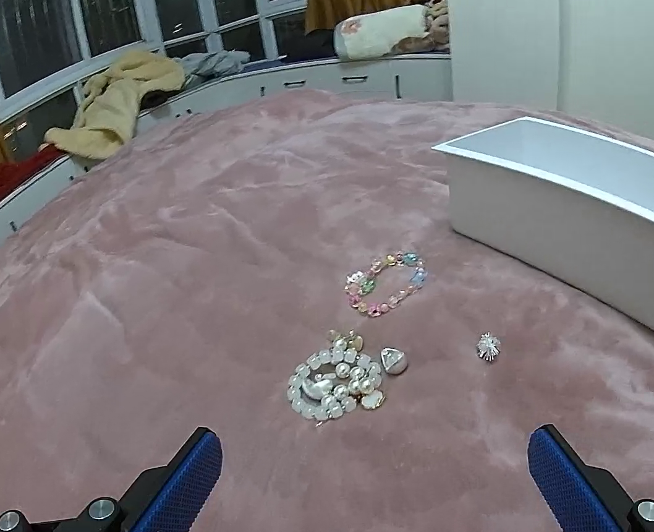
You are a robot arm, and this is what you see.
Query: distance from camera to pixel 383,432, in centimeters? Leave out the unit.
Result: 23.1
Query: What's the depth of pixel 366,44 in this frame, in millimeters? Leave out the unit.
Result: 1535
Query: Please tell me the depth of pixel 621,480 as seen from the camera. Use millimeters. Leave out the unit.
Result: 146
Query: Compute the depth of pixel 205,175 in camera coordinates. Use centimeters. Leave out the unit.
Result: 60.0
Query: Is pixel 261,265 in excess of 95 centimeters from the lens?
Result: No.
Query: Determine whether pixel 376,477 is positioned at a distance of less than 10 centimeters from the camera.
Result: No.
